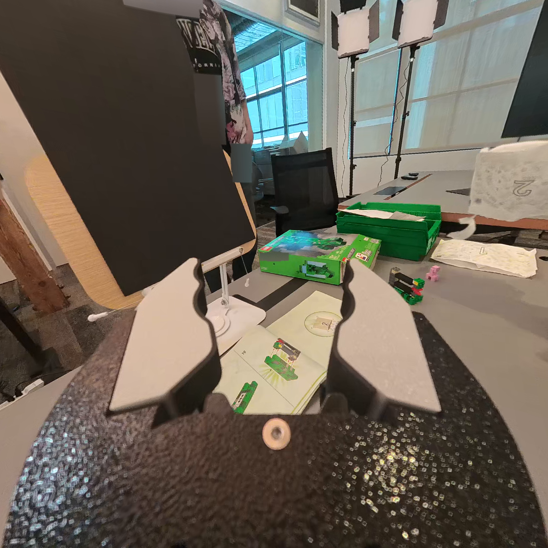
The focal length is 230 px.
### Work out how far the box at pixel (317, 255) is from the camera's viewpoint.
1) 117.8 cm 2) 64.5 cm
2)

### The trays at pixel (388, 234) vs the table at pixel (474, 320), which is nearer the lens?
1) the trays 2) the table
2)

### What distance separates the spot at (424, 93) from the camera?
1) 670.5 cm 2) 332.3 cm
2)

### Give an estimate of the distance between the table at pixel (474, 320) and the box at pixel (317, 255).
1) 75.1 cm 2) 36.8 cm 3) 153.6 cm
2)

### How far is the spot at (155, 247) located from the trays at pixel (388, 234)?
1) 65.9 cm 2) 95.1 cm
1)

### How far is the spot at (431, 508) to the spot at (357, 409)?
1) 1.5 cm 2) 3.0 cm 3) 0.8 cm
2)

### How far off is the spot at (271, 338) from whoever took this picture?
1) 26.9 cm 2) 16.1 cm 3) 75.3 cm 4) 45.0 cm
4)

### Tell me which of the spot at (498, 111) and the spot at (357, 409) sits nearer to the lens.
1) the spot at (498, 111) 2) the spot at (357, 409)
2)

